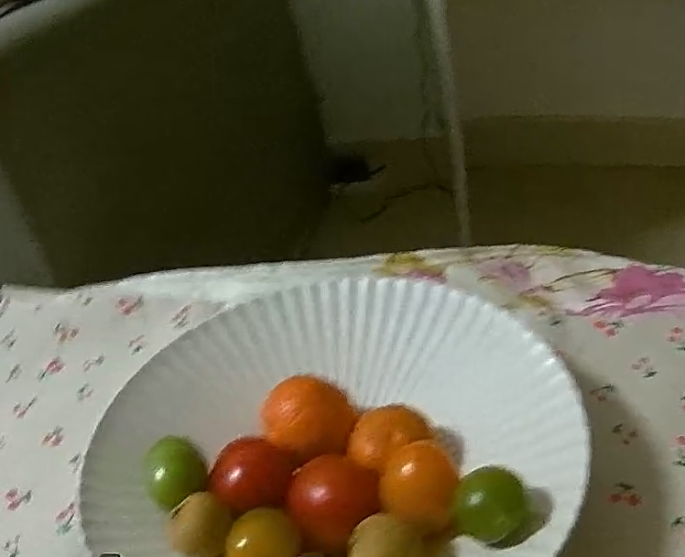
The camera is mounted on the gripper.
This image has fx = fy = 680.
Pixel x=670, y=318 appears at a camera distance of 0.36m.
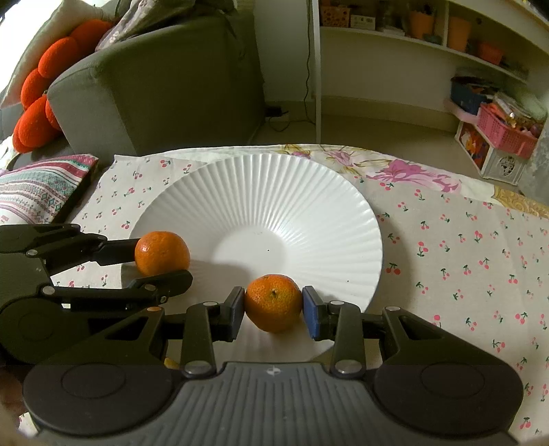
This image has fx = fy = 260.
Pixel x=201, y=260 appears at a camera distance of 0.22m.
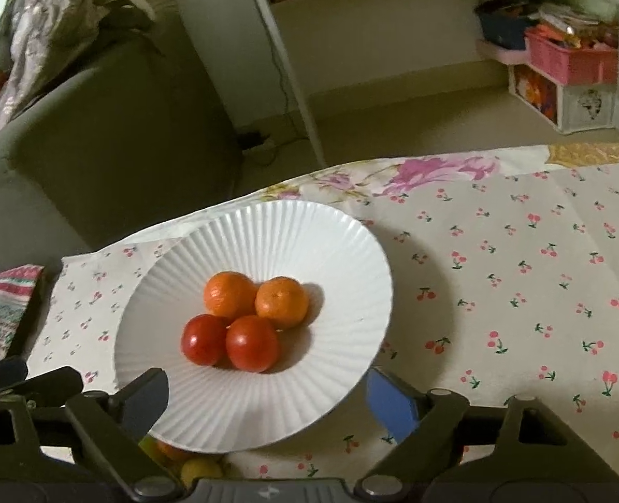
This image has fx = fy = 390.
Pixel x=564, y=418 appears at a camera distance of 0.18m.
